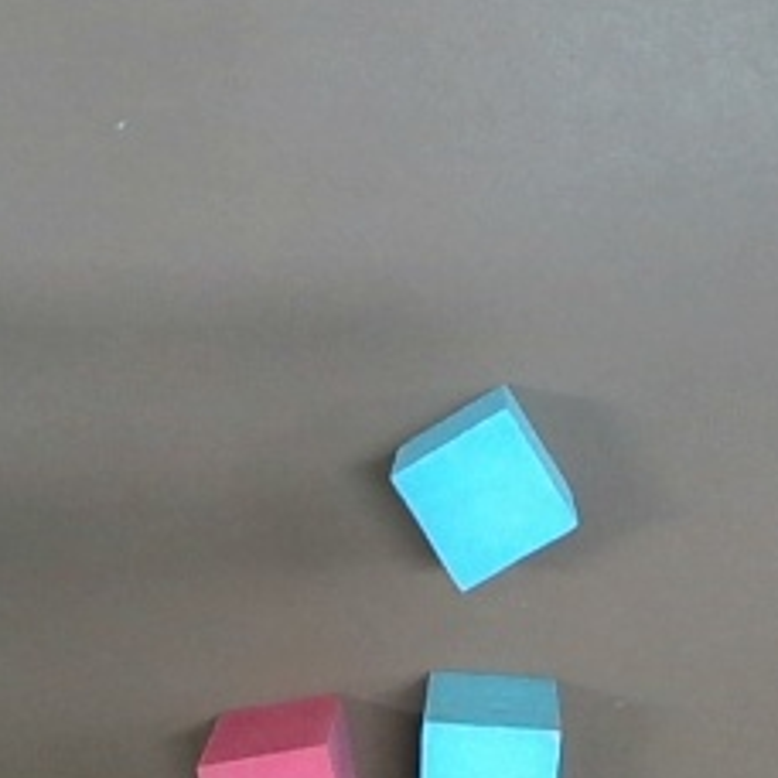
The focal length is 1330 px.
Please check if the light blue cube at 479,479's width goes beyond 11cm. Nope
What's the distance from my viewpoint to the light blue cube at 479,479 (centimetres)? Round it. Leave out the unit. 56
